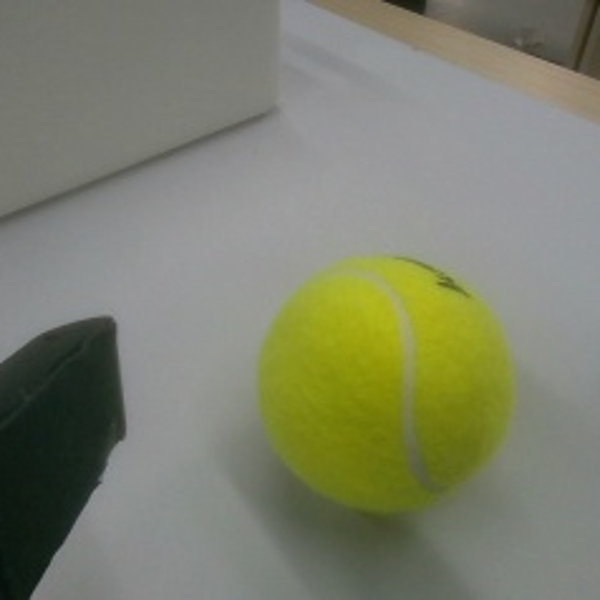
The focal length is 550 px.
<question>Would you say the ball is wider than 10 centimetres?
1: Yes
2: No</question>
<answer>2</answer>
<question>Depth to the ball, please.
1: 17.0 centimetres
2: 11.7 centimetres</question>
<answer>2</answer>
